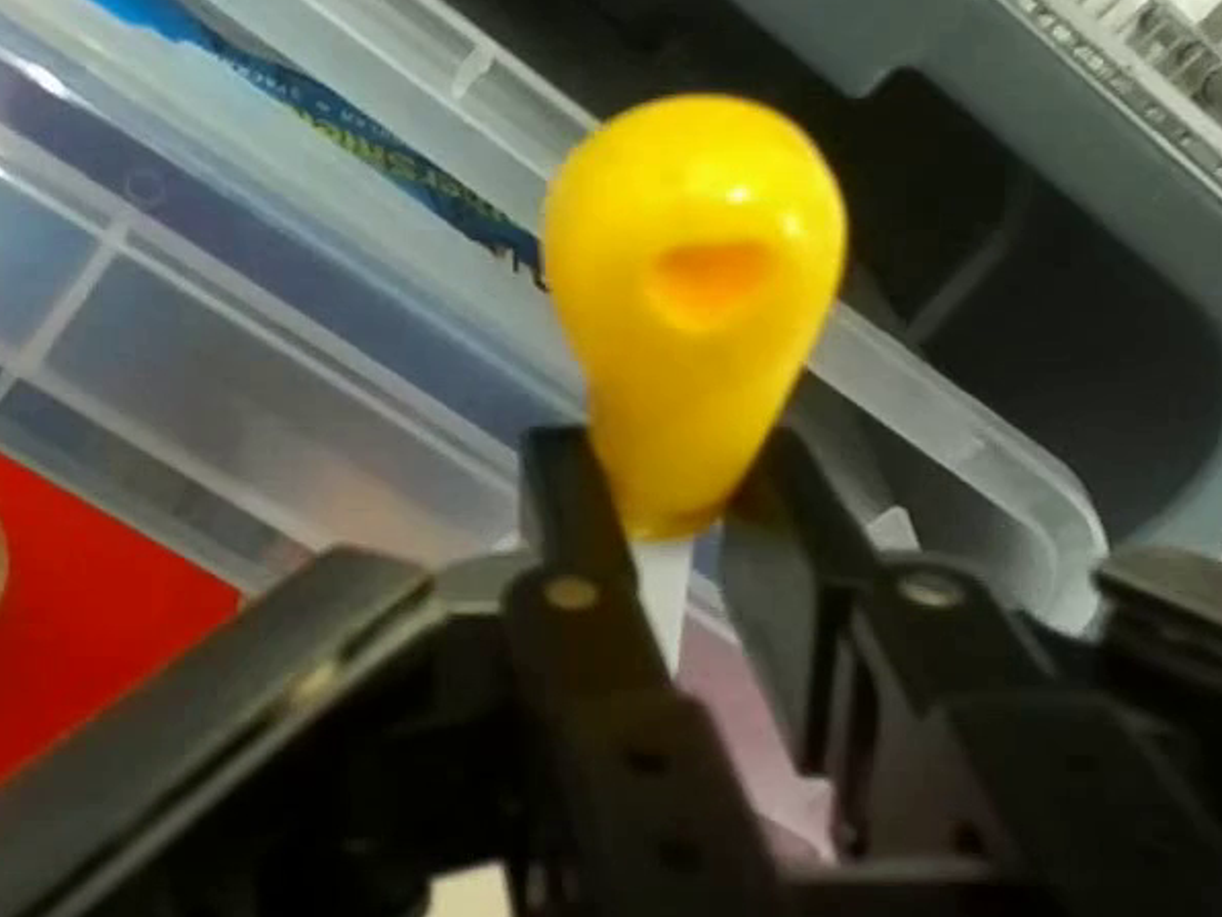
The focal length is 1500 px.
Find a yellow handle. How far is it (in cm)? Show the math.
Location: (691, 210)
Edge pixels: (573, 344), (840, 270)
Apparent size = √((840 − 573)² + (344 − 270)²) = 277 px
True size ≈ 2.7 cm
Distance from the camera = focal length × true size ÷ apparent size = 1500 × 2.7 ÷ 277 = 14.6 cm
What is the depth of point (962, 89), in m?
0.284
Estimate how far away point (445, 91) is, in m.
0.285
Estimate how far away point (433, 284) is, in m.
0.247
